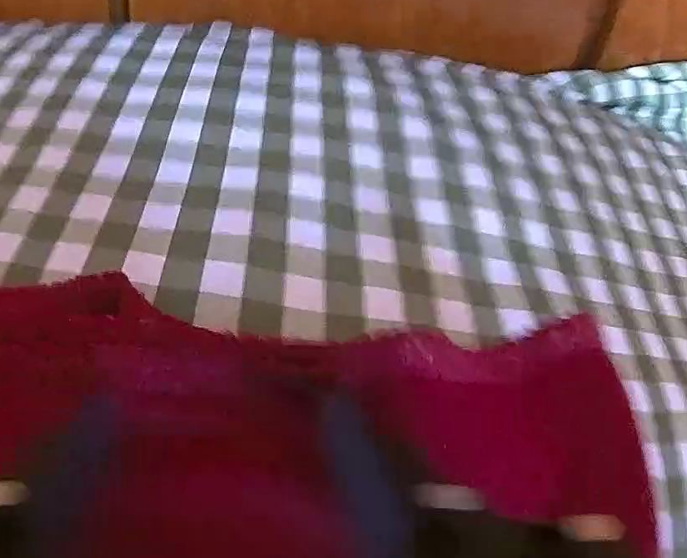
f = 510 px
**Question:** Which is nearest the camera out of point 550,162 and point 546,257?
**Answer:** point 546,257

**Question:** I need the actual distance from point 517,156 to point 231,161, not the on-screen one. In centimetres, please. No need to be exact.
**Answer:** 18cm

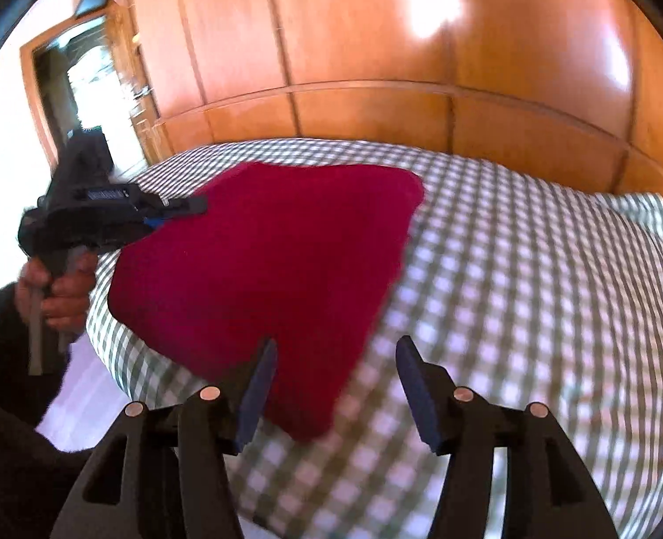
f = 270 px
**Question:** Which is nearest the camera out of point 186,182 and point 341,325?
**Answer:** point 341,325

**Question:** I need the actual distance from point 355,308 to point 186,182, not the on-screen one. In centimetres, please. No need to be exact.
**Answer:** 48cm

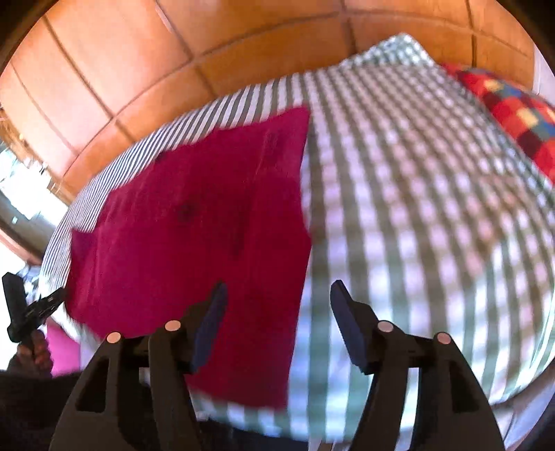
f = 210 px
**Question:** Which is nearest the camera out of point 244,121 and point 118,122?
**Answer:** point 244,121

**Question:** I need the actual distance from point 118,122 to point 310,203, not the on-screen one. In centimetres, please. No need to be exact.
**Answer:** 83cm

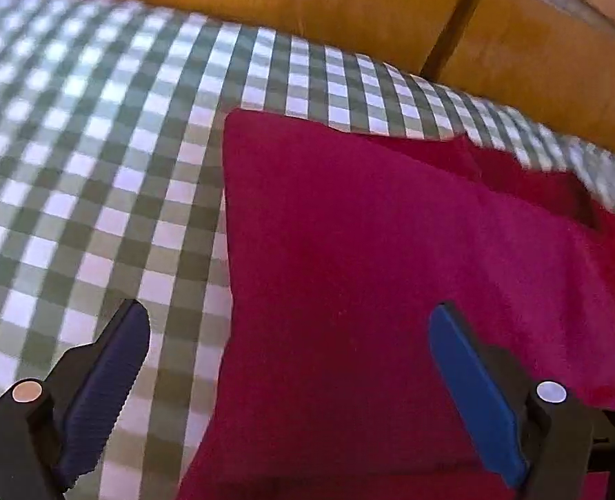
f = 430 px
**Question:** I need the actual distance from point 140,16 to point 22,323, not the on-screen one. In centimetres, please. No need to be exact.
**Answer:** 25cm

